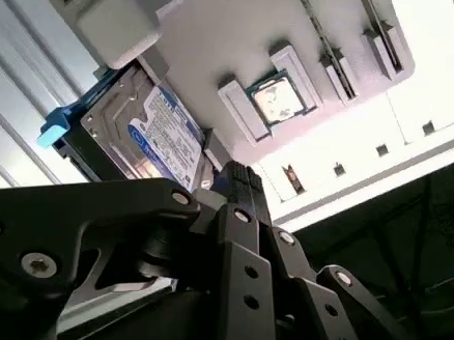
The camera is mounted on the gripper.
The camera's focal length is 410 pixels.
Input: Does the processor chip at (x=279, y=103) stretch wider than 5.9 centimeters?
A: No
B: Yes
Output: A
